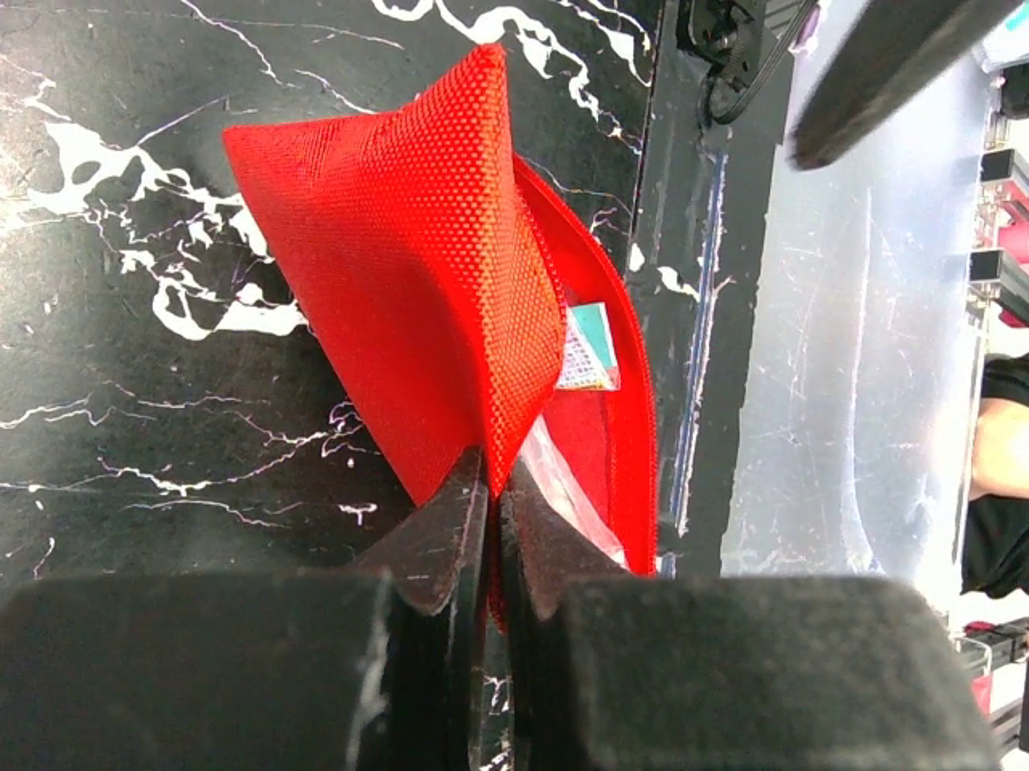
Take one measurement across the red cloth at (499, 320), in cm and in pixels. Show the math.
Actual size ≈ 7.8 cm
Edge pixels: (350, 396), (610, 264)
Size in the image = √((610 − 350)² + (396 − 264)²) = 292 px
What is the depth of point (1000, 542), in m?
0.820
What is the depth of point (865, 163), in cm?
50.1
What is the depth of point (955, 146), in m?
0.615
